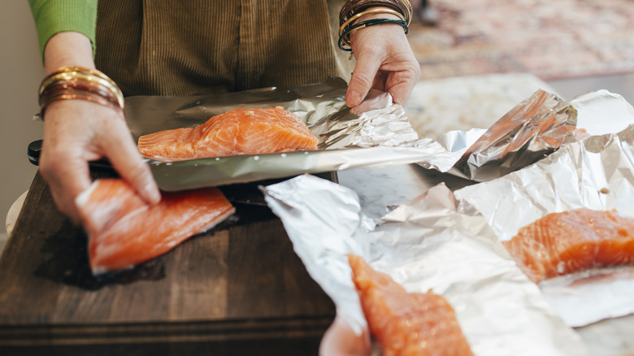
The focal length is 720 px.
Question: What's the overall length of the gold bangle bracelet @ (84, 77)?
A) 0.02m
B) 0.03m
C) 0.06m
Answer: C)

Question: The raw salmon fillet @ (232, 136) length?
A) 0.34m
B) 0.16m
Answer: B)

Question: what is distance of the raw salmon fillet @ (232, 136) to the camera
A) 0.19m
B) 0.68m
C) 0.36m
D) 1.28m
Answer: B)

Question: If you stretched a string from the raw salmon fillet @ (232, 136) straight to the gold bangle bracelet @ (84, 77), how long would it be?
A) 0.16m
B) 0.10m
Answer: A)

